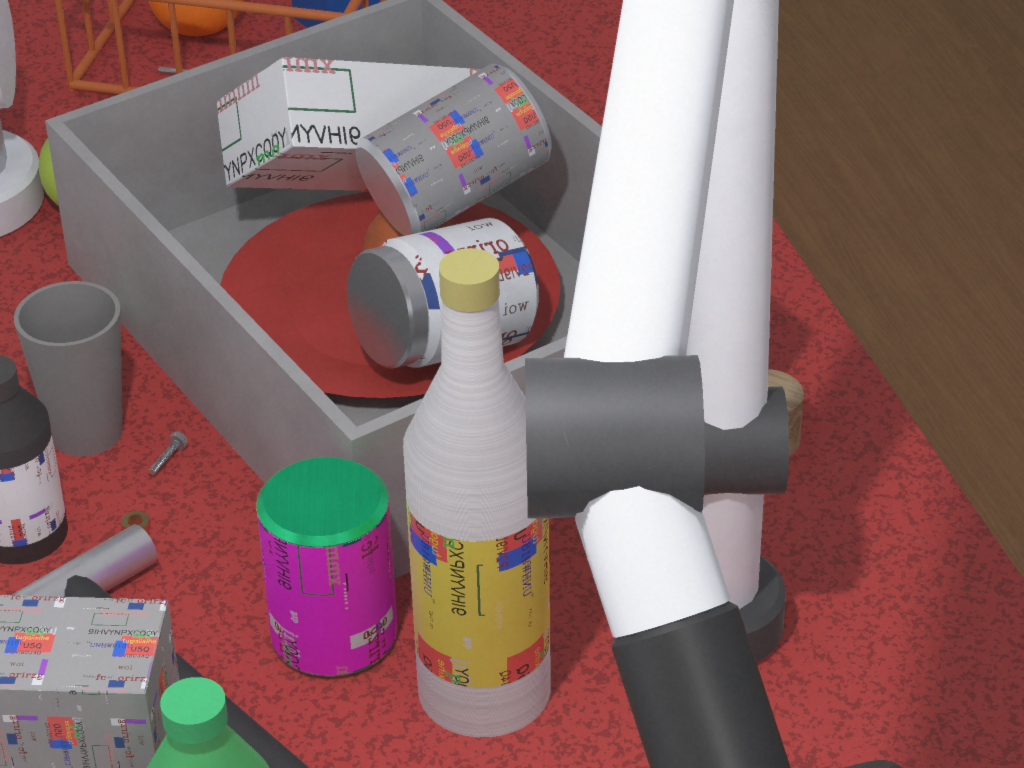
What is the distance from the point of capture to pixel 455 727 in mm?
1421

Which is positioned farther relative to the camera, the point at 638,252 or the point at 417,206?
the point at 417,206

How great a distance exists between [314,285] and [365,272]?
0.443ft

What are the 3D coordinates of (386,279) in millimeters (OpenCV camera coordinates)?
(-79, -65, 1589)

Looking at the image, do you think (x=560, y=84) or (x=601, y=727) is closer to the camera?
(x=601, y=727)

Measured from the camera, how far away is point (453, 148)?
1620 millimetres

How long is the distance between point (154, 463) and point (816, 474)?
1.364ft

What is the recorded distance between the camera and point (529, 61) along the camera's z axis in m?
1.97

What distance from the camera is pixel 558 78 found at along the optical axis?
1946 mm

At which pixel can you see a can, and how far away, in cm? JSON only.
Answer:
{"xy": [454, 150], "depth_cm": 162.0}

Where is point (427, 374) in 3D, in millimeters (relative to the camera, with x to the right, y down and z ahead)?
(-55, -6, 1648)

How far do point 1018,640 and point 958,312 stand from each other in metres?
1.42

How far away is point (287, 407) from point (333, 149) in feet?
0.77

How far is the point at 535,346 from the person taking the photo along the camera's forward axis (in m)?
1.69

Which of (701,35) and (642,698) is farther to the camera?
(701,35)

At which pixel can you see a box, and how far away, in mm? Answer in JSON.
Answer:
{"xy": [317, 119], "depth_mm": 1660}

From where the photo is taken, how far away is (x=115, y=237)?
166.2 centimetres

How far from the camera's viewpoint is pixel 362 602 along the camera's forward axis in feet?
4.68

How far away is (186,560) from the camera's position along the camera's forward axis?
5.044ft
